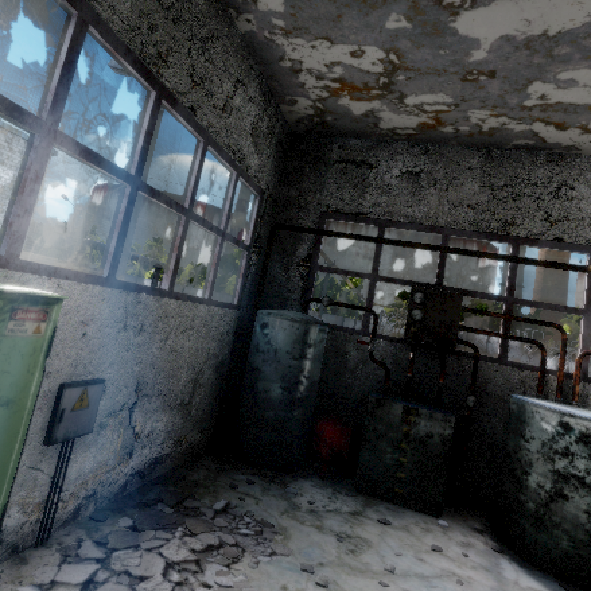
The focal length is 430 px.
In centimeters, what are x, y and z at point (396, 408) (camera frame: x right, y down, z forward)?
(173, 190, 780)

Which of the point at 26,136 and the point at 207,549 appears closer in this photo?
the point at 207,549

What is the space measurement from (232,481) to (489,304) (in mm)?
39858

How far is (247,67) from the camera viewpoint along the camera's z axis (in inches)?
269

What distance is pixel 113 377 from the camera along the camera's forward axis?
203 inches

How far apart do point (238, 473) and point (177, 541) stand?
2591 millimetres

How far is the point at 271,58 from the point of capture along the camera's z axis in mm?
6939

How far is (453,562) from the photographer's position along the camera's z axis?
6.18 metres

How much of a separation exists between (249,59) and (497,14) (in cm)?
378

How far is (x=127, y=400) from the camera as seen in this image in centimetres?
552

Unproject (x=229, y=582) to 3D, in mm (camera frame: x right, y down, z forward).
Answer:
(-661, 2785, 4589)

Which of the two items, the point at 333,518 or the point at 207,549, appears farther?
the point at 333,518

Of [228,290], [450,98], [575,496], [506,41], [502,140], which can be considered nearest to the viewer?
[506,41]

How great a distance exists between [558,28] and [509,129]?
110 inches

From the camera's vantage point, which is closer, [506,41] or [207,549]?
[207,549]

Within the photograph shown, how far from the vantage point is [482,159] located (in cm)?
878

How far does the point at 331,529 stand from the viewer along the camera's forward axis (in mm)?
6295

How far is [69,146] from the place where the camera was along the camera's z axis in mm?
3791

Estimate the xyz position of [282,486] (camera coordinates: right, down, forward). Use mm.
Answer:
(-233, 3034, 7376)

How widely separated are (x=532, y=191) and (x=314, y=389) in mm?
5776

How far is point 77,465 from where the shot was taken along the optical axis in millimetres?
4863

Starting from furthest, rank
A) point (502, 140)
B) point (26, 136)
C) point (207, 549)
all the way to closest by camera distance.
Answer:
point (26, 136)
point (502, 140)
point (207, 549)

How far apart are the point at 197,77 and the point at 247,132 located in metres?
1.92
